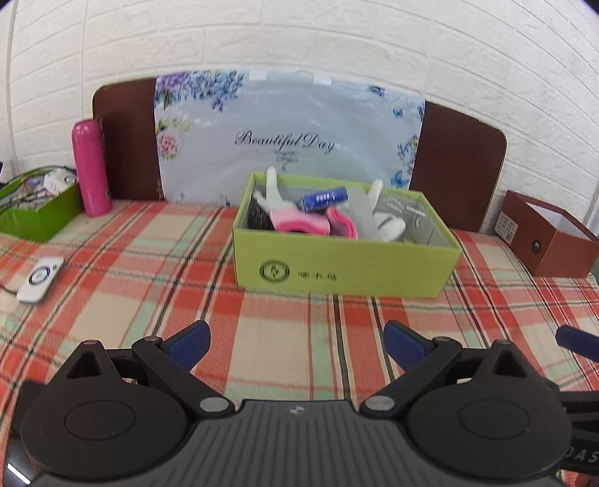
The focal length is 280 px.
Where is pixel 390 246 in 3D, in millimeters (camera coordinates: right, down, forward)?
(100, 3, 300)

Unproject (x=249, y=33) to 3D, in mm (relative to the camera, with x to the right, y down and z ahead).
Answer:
(-84, -359, 377)

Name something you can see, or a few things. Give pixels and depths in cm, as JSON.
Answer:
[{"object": "plaid-covered table", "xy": [149, 270], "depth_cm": 34.4}, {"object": "small blue carton", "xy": [325, 197], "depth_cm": 32.8}, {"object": "pink bottle", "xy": [91, 168], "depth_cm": 41.5}, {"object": "green box", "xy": [345, 262], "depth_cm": 31.4}, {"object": "floral bag", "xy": [289, 137], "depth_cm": 45.9}]

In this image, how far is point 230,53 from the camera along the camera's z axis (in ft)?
1.30

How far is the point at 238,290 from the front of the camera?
1.104 ft

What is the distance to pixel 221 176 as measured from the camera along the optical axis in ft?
1.64

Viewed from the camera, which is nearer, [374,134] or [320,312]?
[320,312]

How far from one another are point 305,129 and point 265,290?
0.28m

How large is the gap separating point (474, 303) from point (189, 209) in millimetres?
510

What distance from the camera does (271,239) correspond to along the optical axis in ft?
0.97

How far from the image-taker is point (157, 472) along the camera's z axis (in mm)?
33

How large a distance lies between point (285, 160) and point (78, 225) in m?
0.42

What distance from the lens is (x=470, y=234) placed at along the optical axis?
1.692 feet

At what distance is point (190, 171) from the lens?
1.612ft

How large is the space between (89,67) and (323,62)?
48.1 cm

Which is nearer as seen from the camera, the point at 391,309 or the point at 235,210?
the point at 391,309

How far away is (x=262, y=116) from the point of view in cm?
43.9

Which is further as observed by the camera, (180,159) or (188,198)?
(188,198)
